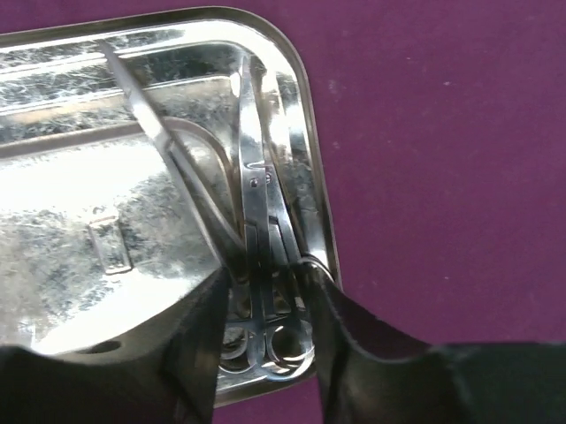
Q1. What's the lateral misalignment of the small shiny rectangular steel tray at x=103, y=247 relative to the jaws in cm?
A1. left by 7.0 centimetres

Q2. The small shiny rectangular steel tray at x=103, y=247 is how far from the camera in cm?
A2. 14.4 centimetres

